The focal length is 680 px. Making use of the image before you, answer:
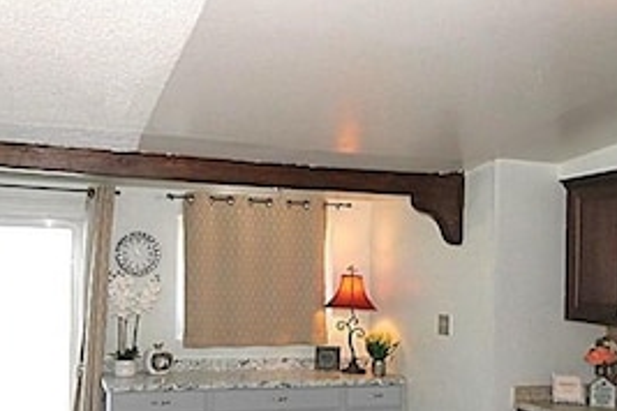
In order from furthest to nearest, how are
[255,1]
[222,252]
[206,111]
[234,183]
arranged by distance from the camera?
[222,252] → [234,183] → [206,111] → [255,1]

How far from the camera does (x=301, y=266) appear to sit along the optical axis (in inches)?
201

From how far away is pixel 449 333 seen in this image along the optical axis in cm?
427

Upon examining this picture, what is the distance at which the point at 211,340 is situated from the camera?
482 cm

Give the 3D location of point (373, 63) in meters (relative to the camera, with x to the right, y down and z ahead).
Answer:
(0.23, -0.50, 2.55)

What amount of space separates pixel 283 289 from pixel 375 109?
231 centimetres

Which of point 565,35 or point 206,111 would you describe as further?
point 206,111

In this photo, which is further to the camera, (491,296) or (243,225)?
(243,225)

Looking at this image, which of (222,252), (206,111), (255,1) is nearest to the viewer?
(255,1)

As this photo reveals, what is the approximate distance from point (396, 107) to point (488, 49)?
607 mm

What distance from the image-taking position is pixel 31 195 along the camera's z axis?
457cm

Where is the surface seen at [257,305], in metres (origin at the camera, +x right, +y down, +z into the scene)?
(-0.39, 0.76, 4.96)

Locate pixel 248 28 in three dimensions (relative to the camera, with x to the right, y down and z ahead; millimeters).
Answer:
(-198, -551, 2239)

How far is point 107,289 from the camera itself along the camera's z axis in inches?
177

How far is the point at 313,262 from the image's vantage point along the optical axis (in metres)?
5.13

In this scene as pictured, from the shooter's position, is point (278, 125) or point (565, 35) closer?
point (565, 35)

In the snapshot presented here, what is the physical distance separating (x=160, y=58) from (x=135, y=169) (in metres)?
1.30

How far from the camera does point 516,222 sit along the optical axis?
398cm

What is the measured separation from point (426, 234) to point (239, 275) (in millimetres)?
1373

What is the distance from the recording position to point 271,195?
504cm

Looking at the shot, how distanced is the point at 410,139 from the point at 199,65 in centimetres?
138

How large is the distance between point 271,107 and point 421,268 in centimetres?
210

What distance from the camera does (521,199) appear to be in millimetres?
4009
